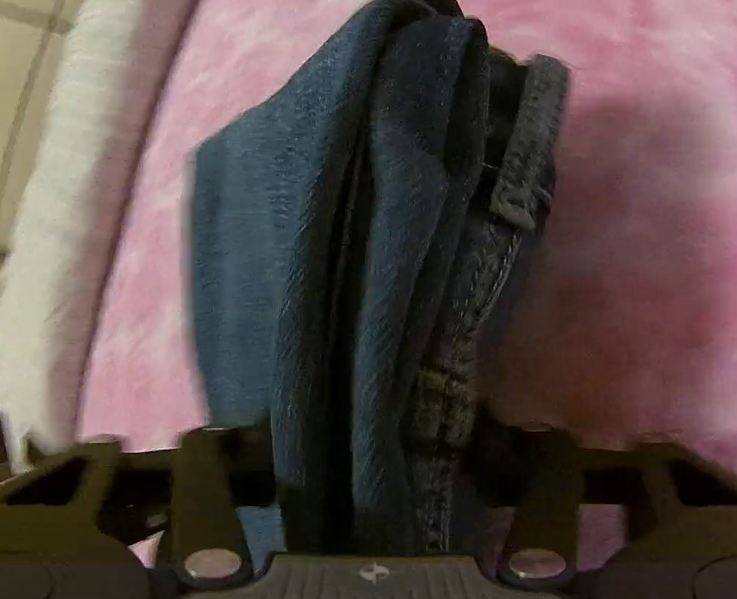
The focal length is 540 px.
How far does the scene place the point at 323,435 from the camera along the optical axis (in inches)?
3.70

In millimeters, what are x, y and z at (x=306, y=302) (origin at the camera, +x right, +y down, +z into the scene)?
(-10, 1, 92)

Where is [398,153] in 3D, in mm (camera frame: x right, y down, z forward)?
(5, -25, 90)

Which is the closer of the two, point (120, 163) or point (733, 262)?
point (733, 262)

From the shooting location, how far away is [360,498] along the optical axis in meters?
0.09

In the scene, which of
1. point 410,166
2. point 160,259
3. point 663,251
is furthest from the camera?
point 160,259

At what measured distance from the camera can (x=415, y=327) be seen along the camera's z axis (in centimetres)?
9.6

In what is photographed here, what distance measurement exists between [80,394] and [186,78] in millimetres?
503

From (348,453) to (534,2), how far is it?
0.578 ft

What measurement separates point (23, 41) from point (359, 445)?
6.144 feet

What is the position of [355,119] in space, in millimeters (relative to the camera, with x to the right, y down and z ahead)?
(-2, -31, 92)

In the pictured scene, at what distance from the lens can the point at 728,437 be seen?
11.2cm

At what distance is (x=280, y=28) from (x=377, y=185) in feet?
1.08

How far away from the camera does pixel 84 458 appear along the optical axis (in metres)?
0.08

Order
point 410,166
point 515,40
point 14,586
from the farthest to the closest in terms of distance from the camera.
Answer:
point 515,40
point 410,166
point 14,586

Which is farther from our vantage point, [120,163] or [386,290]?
[120,163]

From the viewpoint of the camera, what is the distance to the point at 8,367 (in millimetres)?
831

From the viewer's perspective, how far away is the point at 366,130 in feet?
0.30

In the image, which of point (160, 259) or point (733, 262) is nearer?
point (733, 262)

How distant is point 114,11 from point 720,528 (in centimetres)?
76.0

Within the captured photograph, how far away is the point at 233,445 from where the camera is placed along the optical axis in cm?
9.5

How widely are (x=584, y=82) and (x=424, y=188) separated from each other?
0.11 m

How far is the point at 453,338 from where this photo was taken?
4.03 inches
